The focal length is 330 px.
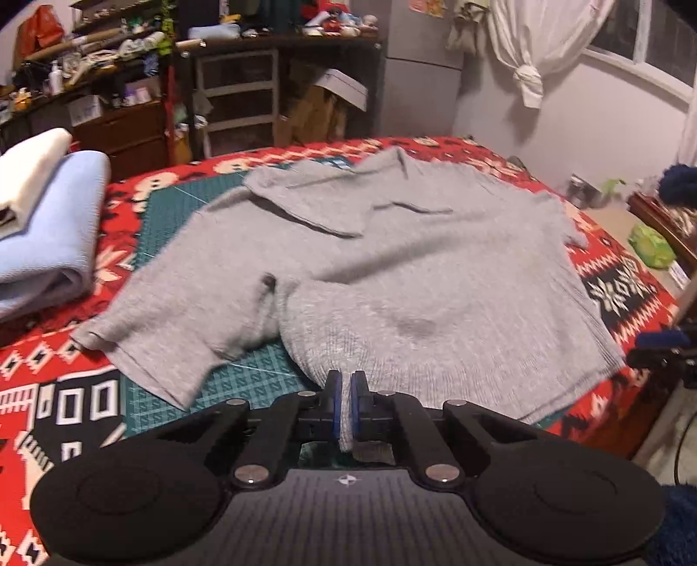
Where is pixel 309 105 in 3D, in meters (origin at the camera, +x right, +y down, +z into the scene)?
(-0.209, -1.055, 1.485)

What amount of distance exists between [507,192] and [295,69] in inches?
63.39

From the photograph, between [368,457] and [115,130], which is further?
[115,130]

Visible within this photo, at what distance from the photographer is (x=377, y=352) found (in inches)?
7.92

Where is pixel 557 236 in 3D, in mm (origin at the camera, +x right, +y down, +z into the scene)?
(268, -86, 347)

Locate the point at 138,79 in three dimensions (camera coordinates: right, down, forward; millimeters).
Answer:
(-1073, -1150, 1090)

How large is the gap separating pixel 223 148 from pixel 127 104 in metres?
0.672

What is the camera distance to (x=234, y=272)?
265 millimetres

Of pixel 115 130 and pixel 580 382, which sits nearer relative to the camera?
pixel 580 382

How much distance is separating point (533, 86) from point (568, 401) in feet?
5.116

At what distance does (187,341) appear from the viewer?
0.207 m

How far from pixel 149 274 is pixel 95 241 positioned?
0.371 feet

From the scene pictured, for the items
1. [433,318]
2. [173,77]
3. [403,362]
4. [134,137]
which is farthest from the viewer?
[134,137]

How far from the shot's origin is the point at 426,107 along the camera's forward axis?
157.4cm

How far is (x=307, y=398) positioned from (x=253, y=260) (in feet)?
0.652

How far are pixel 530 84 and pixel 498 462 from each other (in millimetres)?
1671

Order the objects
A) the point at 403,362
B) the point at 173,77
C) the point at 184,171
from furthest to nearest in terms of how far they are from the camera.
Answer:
the point at 173,77 > the point at 184,171 > the point at 403,362

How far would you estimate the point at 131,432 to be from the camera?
0.161 m

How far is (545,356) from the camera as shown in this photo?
222 millimetres

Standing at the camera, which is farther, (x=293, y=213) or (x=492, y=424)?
(x=293, y=213)

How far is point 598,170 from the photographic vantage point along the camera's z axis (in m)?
1.041

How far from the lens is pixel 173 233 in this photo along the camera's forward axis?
0.309 m

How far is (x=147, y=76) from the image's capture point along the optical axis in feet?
3.525
